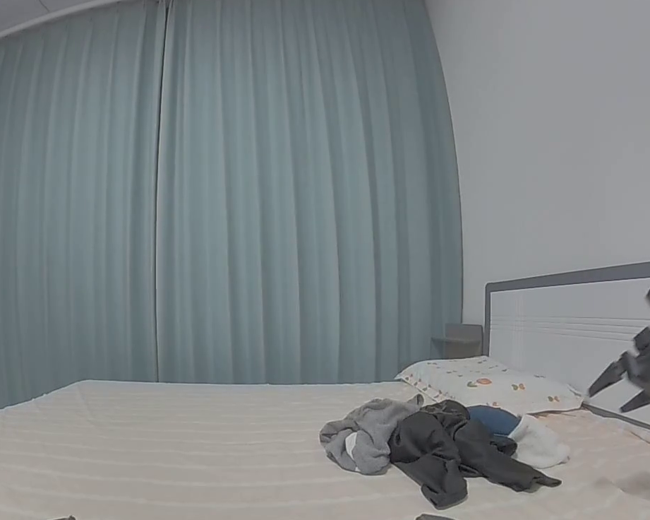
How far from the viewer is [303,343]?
189.8 centimetres

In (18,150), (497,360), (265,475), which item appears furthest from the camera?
(18,150)

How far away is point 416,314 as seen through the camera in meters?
2.02

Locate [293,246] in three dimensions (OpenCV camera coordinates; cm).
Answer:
(-16.6, -7.5, 196.8)

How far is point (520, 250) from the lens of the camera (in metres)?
1.55

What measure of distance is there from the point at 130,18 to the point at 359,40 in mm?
1476

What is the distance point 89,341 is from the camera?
1.74 meters

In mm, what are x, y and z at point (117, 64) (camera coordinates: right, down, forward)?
(-1220, -1305, 2008)

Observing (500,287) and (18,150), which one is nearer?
(500,287)

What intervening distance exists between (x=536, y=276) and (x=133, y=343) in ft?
6.43

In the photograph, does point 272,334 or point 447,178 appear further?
point 447,178

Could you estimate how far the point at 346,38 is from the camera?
221.0cm

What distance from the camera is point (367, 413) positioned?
76.0 centimetres

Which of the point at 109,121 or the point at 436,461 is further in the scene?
the point at 109,121

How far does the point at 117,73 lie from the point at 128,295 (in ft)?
4.65

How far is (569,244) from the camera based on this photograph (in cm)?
124.5

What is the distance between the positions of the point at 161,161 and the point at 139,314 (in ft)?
2.86

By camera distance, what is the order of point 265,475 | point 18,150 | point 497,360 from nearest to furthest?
point 265,475
point 497,360
point 18,150

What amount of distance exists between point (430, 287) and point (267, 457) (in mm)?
1561

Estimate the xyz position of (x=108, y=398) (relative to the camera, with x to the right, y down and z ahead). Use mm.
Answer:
(-800, 495, 1133)

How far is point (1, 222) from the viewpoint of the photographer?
176.5 centimetres

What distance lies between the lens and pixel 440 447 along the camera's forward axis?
0.68 metres

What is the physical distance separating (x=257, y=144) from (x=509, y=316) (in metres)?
1.53
